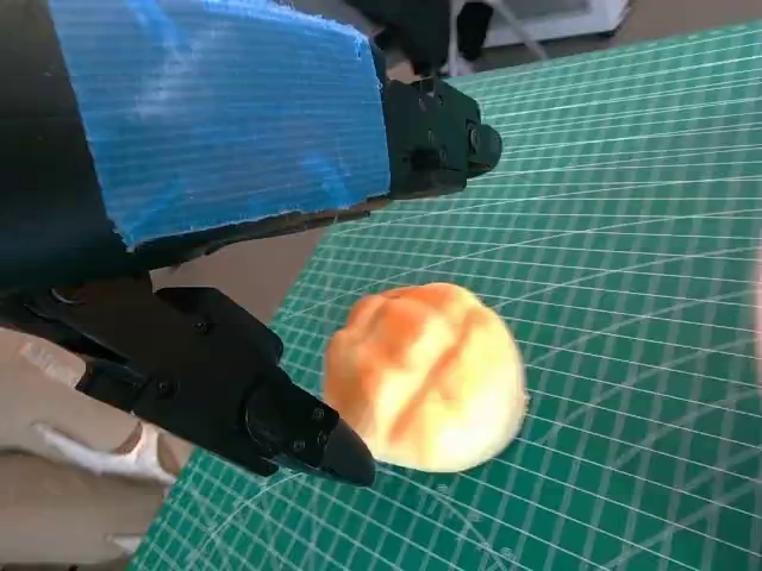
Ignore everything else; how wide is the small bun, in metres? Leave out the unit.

0.073

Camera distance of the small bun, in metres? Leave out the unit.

0.157

